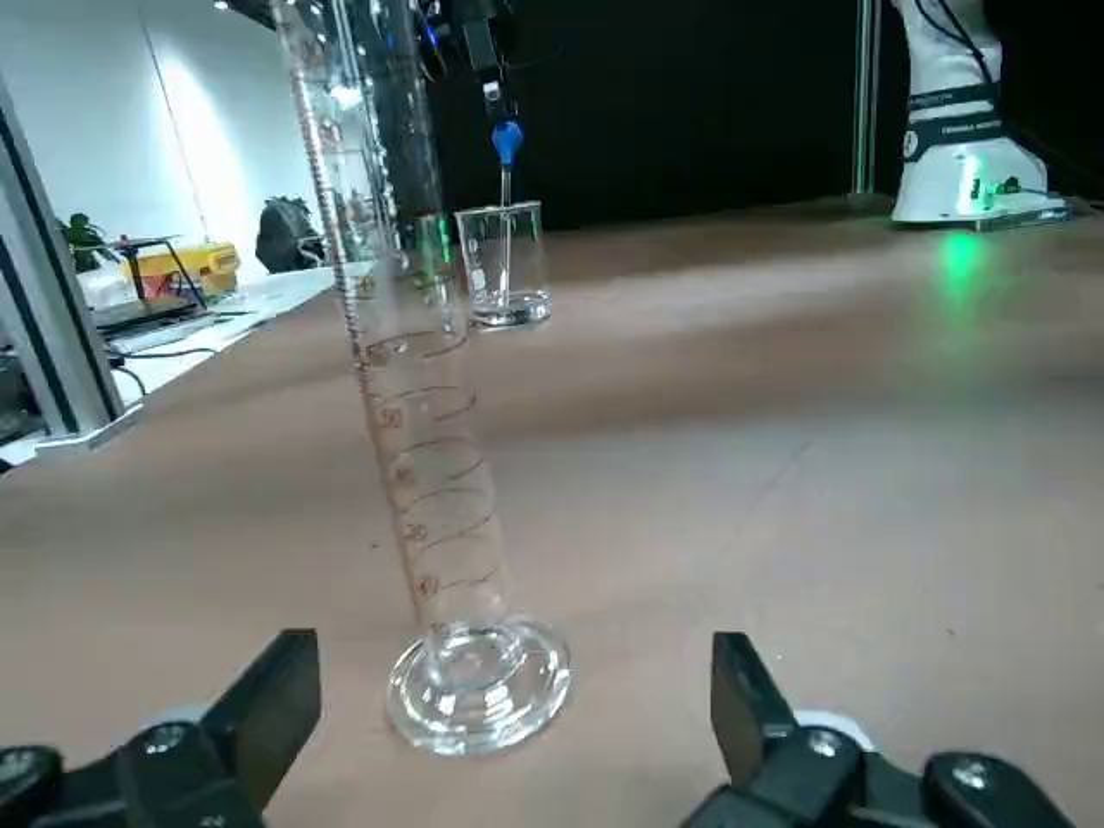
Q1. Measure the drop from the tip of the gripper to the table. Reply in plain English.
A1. I'd estimate 2.1 inches.

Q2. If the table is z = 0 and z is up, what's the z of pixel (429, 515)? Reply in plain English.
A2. It's 2.6 inches up.

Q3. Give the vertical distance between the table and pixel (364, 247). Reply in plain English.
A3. Its height is 5.6 inches.

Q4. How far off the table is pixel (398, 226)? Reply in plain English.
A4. Its height is 5.8 inches.

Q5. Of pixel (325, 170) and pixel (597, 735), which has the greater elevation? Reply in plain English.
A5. Pixel (325, 170) is higher.

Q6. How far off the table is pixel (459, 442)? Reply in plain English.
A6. Its height is 3.4 inches.

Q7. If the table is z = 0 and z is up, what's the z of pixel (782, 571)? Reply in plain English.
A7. Its height is 0.0 inches.

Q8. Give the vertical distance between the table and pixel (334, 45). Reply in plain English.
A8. It's 7.3 inches up.

